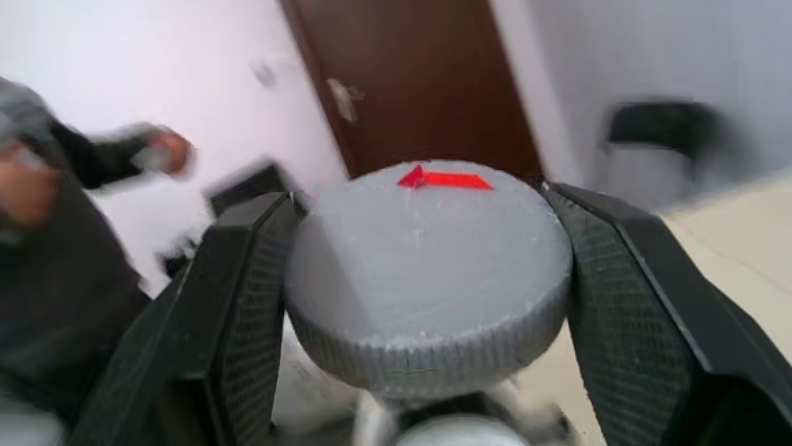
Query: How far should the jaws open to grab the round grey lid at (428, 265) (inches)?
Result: Approx. 1.8 inches.
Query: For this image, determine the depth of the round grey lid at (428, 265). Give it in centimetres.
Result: Approx. 8.7 centimetres.
